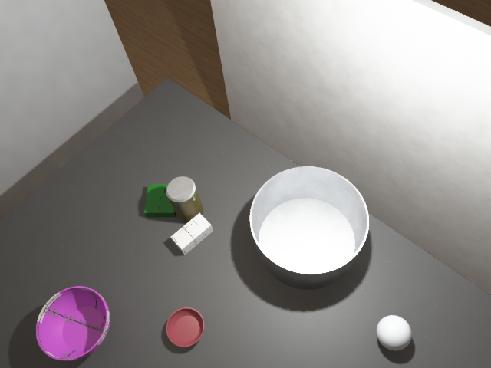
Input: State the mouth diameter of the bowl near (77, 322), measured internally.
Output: 0.142 m
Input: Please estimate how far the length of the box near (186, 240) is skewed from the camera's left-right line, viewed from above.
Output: 42°
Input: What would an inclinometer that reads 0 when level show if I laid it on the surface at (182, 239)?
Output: 0°
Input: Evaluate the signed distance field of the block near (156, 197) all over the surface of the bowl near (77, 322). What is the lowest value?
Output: 0.212 m
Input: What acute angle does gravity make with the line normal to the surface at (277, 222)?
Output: 0°
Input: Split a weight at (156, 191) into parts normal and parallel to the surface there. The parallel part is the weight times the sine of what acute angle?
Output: 0°
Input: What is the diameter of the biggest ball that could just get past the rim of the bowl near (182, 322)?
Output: 0.076 m
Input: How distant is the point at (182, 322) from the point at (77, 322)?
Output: 0.229 m
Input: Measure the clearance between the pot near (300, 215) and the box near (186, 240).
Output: 0.101 m
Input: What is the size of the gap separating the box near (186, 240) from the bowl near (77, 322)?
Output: 0.191 m
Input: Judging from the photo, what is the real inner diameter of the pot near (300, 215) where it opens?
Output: 0.234 m
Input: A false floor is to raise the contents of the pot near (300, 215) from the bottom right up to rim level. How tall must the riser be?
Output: 0.129 m
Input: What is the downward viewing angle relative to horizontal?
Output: 61°
